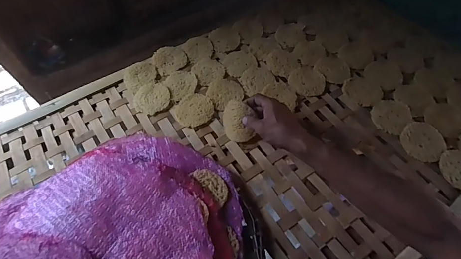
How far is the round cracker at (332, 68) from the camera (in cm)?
70.0
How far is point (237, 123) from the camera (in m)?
0.583
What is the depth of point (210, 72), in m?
0.708
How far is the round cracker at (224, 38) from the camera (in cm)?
77.2
